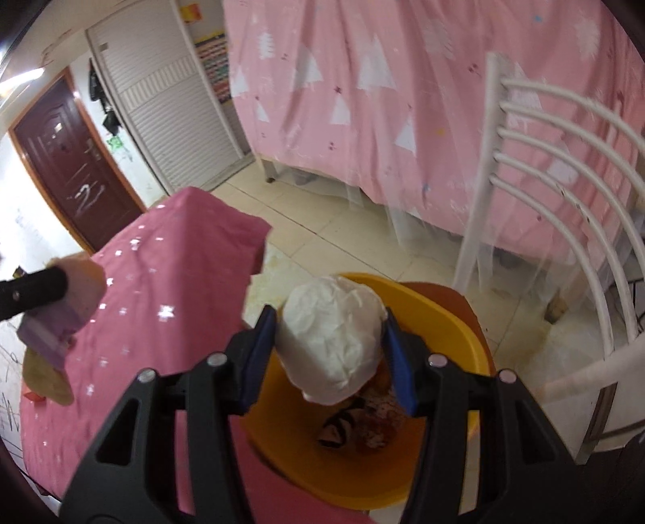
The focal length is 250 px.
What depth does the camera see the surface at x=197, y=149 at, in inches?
Somewhere near 69.2 inches.
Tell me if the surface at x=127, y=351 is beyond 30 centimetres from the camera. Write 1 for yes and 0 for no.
0
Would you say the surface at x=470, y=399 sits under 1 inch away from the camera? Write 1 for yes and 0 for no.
0
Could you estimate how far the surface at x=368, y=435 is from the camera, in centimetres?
30.2 centimetres, roughly.
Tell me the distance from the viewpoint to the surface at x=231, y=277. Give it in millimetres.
Roughly 260 millimetres from the viewpoint.
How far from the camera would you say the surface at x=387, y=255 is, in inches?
It's 43.0 inches away.
